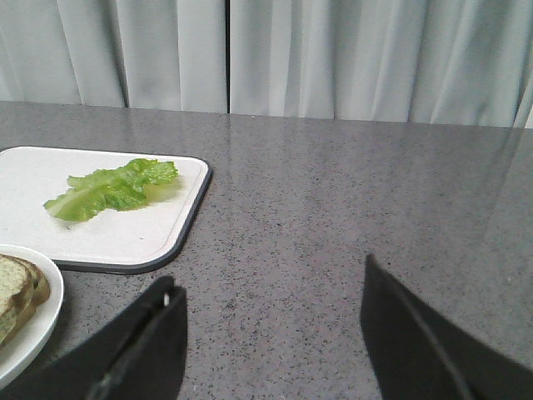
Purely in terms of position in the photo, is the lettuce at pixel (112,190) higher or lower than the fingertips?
higher
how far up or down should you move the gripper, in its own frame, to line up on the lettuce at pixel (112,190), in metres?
down: 0.10
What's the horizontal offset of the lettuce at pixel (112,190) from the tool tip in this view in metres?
left: 0.19
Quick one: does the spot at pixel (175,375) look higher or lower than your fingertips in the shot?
lower
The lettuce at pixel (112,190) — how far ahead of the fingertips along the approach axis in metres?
0.36
